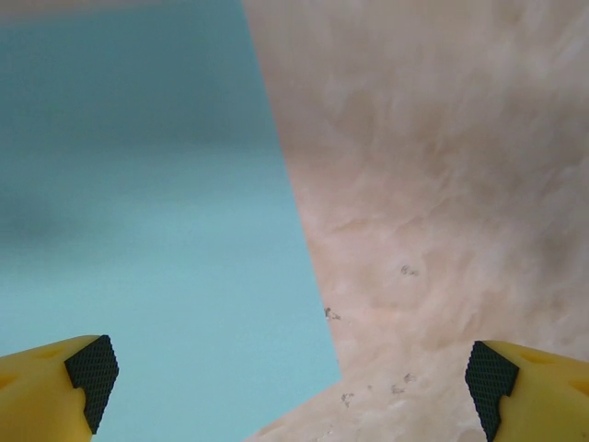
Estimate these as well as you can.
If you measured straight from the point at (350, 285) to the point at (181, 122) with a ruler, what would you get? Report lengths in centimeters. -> Approx. 11.2 centimeters.
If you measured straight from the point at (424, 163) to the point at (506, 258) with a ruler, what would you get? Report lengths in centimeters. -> Approx. 10.4 centimeters.
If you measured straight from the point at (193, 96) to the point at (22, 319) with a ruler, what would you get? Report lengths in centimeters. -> Approx. 10.0 centimeters.
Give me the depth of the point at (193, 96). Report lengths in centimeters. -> Approx. 13.5 centimeters.
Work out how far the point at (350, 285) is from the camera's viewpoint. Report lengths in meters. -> Approx. 0.186 meters.
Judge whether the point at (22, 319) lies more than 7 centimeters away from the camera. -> Yes.
